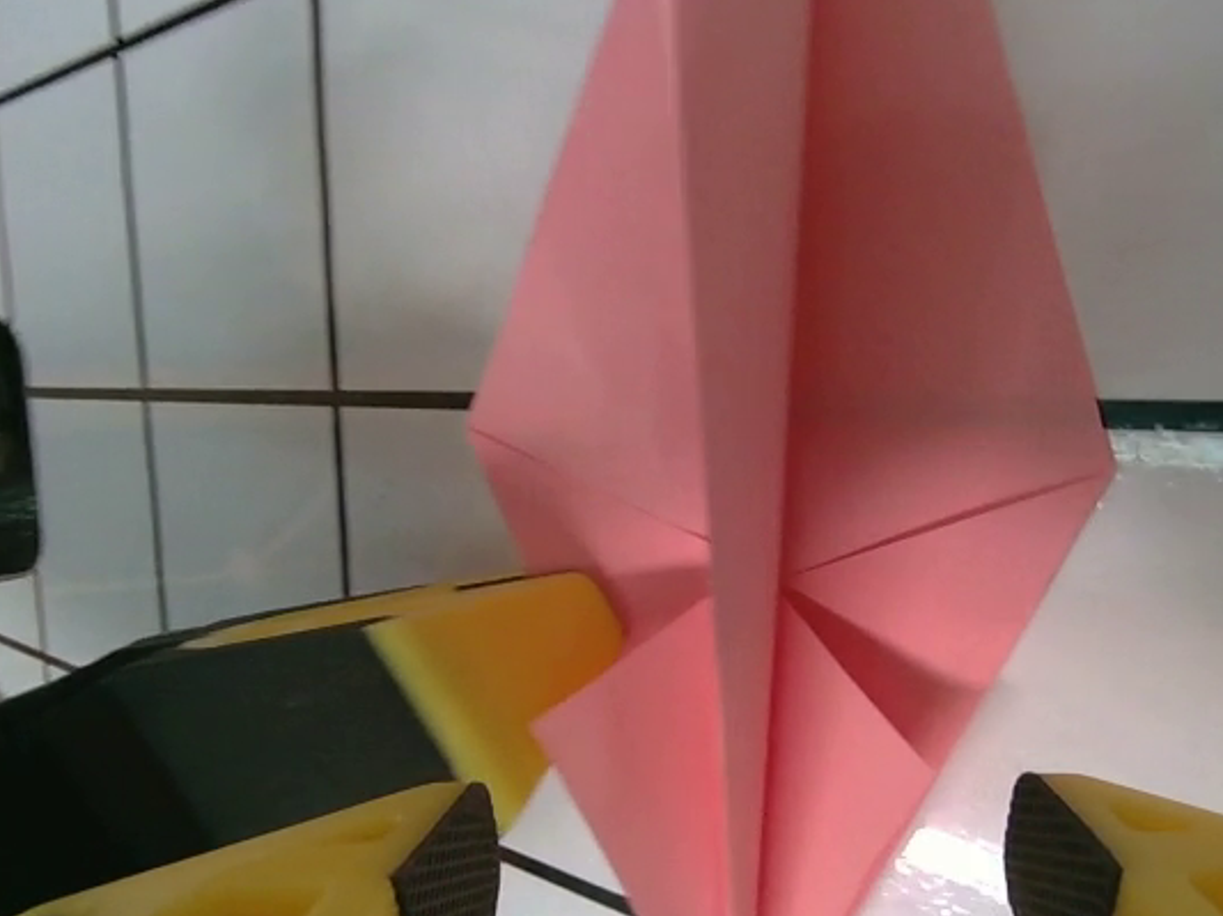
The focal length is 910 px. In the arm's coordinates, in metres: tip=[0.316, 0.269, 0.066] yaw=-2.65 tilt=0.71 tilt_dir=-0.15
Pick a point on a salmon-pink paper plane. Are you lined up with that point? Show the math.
Salmon-pink paper plane: at (785, 400)
Going straight down, the gripper lands at: (945, 701)
Error right in the image ≈ -0.023 m
Error up in the image ≈ 0.045 m
Image right, in the arm's axes = (cos(yaw), sin(yaw)) = (cos(-2.65), sin(-2.65)) = (-0.882, -0.472)
Image up, in the arm's axes = (-sin(yaw), cos(yaw)) = (0.472, -0.882)
Move = error right × image right + error up × image up = -0.023 × (-0.882, -0.472) + 0.045 × (0.472, -0.882) = (0.042, -0.029) m
New position = tip + move = (0.316, 0.269) + (0.042, -0.029) = (0.358, 0.240) m
Length of the move = √(0.042² + (-0.029)²) = 0.051 m
Lined up (within 0.02 m)? 0.051 ≥ 0.02, so no
